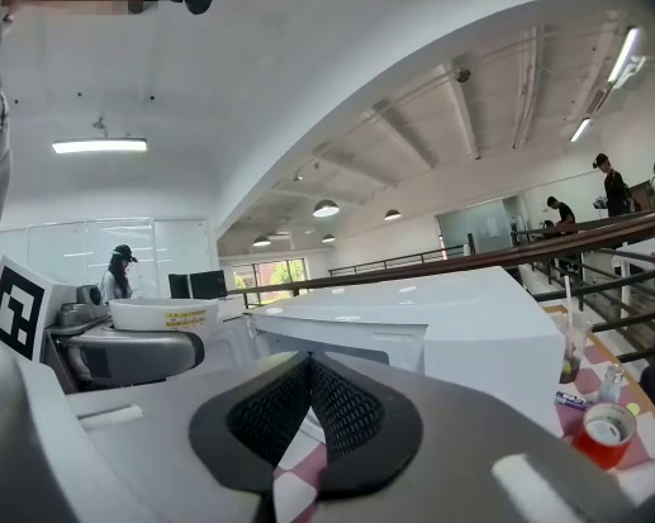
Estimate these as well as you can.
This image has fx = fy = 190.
Does the gap between the lens and the spot at x=227, y=255 exceed 600cm?
[a] No
[b] Yes
Answer:
a
quick q: the spot at x=280, y=369 farther from cam than the spot at x=337, y=188?
[a] No
[b] Yes
Answer:
a
Tell me how far into the scene the spot at x=261, y=82 sits, measured from the camera.
[a] 380cm
[b] 256cm
[c] 117cm
[d] 173cm
Answer:
d
